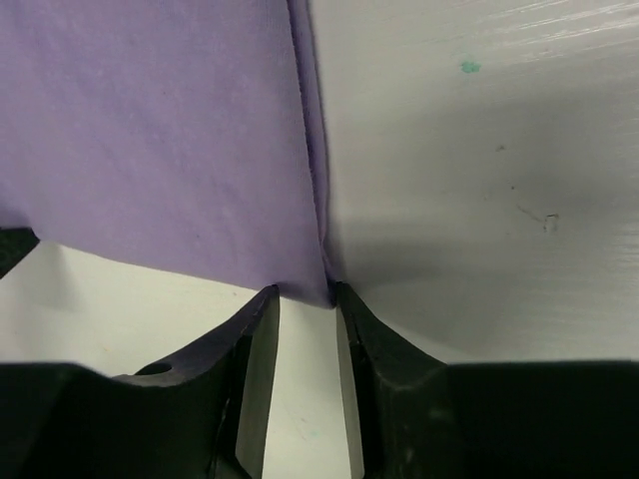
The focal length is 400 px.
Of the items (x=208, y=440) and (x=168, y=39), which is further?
(x=168, y=39)

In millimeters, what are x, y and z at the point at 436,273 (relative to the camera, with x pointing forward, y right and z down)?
(127, 38, 11)

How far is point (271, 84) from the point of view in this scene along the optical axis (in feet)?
0.412

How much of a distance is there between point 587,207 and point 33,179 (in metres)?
0.266

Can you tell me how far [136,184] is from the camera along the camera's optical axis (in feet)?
0.603

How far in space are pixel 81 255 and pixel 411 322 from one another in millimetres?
204

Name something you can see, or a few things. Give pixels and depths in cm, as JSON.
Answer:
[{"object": "t-shirt", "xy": [150, 130], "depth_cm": 16.5}]

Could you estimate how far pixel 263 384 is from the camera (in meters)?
0.108

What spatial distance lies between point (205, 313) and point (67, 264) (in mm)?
120

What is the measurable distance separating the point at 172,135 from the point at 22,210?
153mm

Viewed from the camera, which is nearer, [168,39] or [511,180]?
[511,180]

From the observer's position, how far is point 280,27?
11.6cm

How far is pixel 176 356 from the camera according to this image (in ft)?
0.272

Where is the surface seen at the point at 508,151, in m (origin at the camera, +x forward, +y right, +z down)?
(0.102, 0.049, -0.023)

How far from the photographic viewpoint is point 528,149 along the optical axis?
0.100 metres

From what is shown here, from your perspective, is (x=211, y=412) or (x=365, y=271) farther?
(x=365, y=271)

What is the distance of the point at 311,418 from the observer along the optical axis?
7.57 inches

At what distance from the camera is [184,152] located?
0.161 metres
